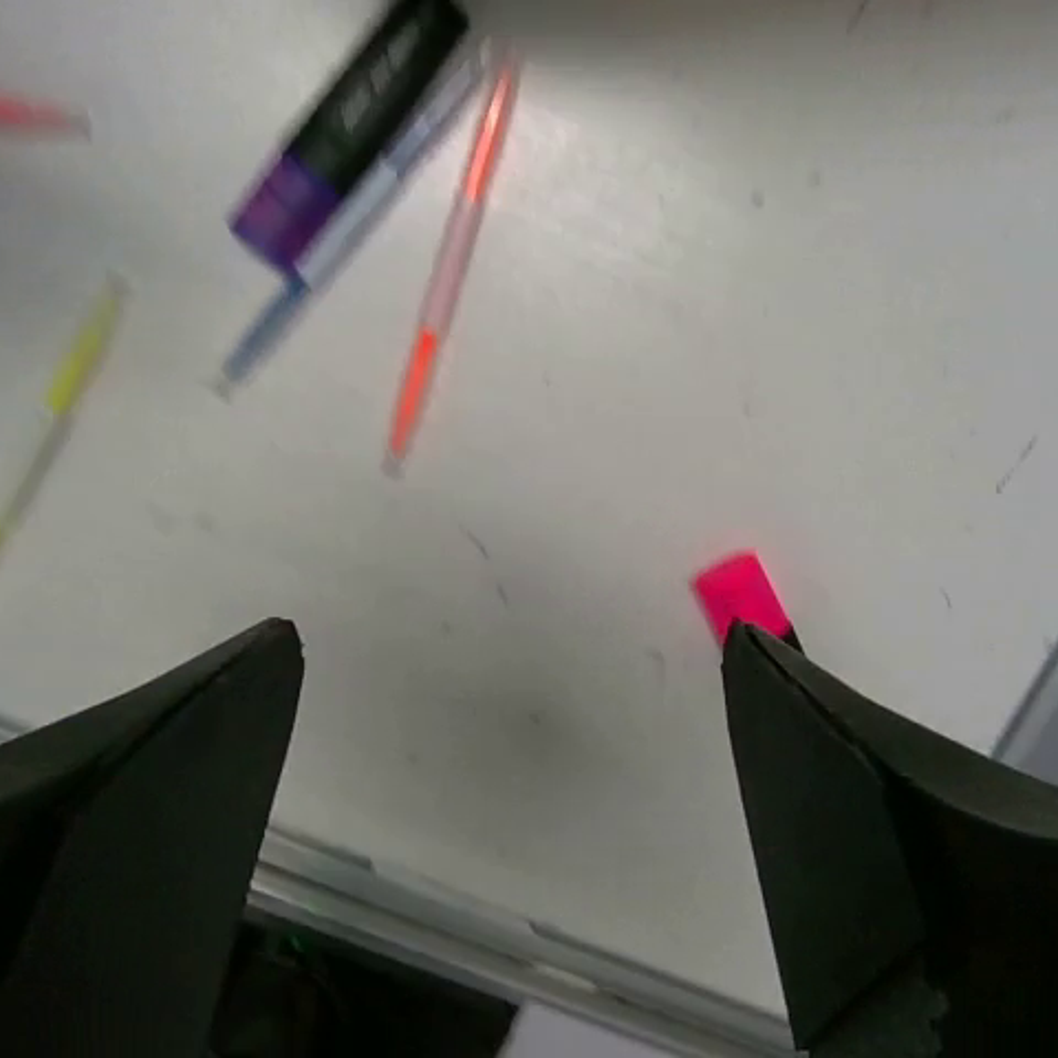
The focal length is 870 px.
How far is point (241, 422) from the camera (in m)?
0.32
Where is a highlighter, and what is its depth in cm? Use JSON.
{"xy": [373, 98], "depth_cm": 28.3}
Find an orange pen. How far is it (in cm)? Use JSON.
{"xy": [461, 232], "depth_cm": 30.4}
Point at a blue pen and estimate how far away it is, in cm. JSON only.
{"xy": [353, 221], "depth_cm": 30.2}
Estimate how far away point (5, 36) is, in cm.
28.7
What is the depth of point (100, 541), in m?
0.33
